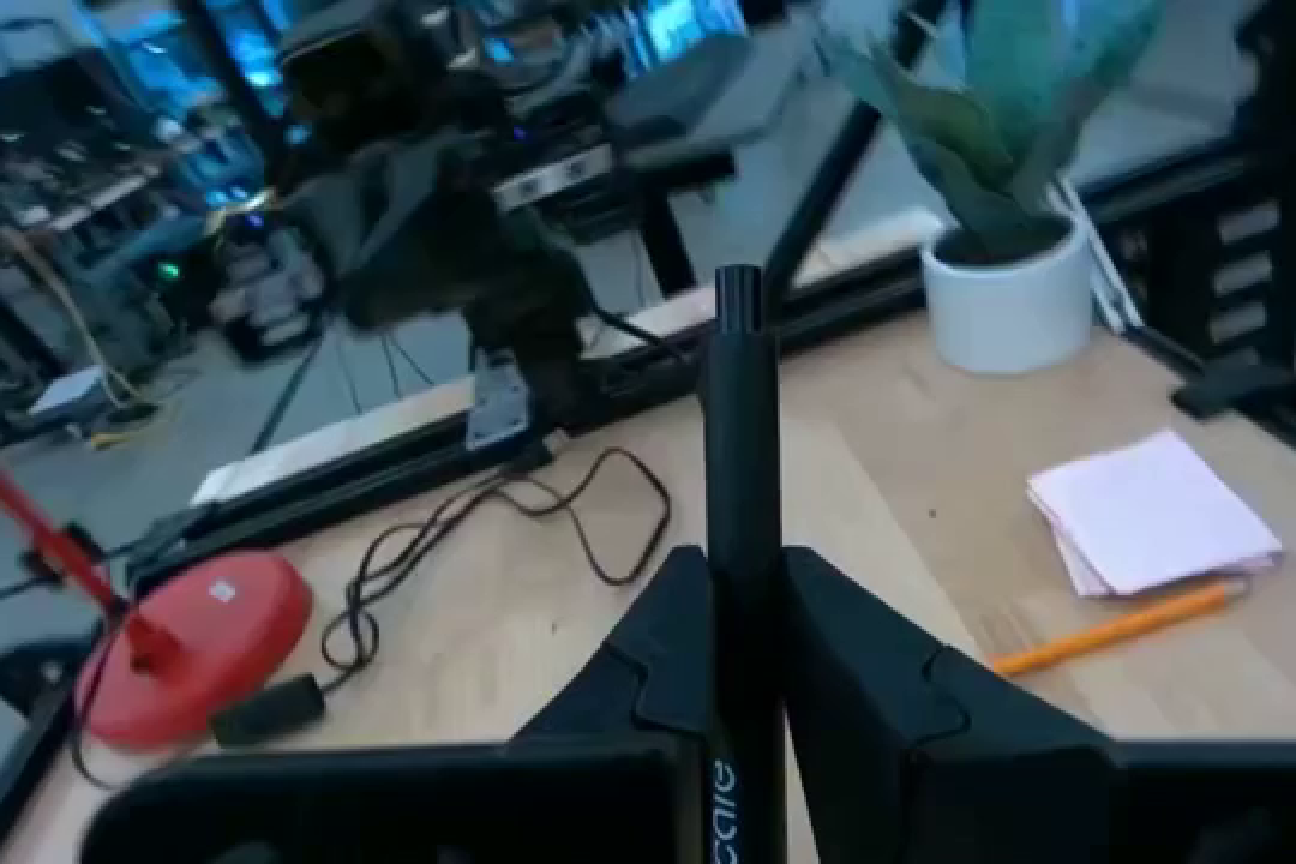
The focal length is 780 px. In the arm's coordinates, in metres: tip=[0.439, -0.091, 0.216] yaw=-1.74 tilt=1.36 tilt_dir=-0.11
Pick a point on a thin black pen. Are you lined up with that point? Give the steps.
Thin black pen: at (738, 457)
Going straight down, the gripper lands at: (745, 576)
Gap right in the picture ≈ 0.004 m
Gap up in the picture ≈ 0.001 m
Picture right, in the arm's axes = (cos(yaw), sin(yaw)) = (cos(-1.74), sin(-1.74)) = (-0.168, -0.986)
Picture up, in the arm's axes = (-sin(yaw), cos(yaw)) = (0.986, -0.168)
Move = gap right · picture right + gap up · picture up = 0.004 · (-0.168, -0.986) + 0.001 · (0.986, -0.168) = (0.000, -0.004) m
Goal = tip + move = (0.439, -0.091) + (0.000, -0.004) = (0.439, -0.095) m
Length of the move = √(0.000² + (-0.004)²) = 0.004 m
Lined up (within 0.02 m)? 0.004 < 0.02, so yes
